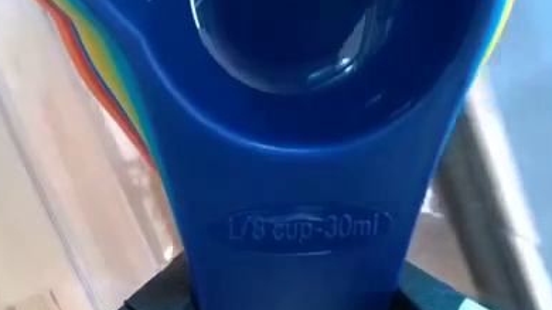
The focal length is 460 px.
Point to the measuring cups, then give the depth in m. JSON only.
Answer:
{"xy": [293, 14], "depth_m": 0.075}

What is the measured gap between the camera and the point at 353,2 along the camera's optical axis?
0.248 ft

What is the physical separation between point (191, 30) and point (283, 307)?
0.05m

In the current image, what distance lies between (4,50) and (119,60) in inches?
7.28

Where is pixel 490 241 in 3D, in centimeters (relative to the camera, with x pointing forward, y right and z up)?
(24.3, 11.0, -4.5)

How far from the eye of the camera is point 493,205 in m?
0.24

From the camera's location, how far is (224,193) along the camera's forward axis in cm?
6.9

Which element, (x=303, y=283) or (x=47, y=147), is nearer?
(x=303, y=283)

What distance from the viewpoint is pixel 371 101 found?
0.07m

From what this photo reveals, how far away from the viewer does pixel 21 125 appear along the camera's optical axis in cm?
21.1

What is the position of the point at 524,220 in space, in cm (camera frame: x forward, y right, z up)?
(24.7, 12.8, -3.4)

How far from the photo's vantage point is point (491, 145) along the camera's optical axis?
0.789ft

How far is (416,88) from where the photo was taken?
7.0 centimetres

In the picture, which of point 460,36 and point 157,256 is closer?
point 460,36

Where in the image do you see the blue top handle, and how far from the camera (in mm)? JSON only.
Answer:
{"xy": [293, 299], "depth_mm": 78}

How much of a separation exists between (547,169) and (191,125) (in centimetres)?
24.7

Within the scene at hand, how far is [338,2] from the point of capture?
0.07 m

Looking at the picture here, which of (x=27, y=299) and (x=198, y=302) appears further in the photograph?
(x=27, y=299)
